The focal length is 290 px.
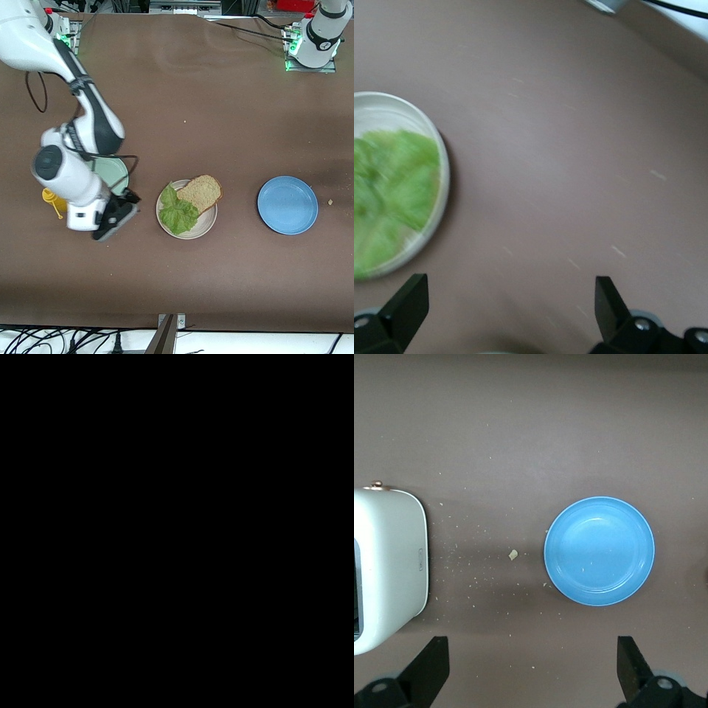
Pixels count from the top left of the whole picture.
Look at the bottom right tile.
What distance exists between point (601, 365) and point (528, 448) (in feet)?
0.625

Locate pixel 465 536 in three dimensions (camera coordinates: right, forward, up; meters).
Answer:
(-0.118, 0.531, -0.010)

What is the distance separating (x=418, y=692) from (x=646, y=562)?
465mm

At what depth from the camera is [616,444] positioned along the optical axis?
50.3 cm

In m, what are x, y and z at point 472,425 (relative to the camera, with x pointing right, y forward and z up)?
(-0.102, 0.509, 0.184)

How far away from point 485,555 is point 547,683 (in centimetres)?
28.3

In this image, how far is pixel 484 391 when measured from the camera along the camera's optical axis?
502 millimetres

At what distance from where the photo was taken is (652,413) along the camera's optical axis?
0.495 meters

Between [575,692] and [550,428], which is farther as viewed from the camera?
[575,692]

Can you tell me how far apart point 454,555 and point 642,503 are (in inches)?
14.06

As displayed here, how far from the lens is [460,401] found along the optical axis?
1.659 feet

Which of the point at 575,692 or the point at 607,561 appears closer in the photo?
the point at 607,561

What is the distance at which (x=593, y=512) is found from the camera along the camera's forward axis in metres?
0.507

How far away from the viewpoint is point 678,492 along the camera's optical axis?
1.664 feet

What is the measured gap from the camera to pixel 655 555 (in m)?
0.522

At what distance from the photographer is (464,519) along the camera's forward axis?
0.527 m
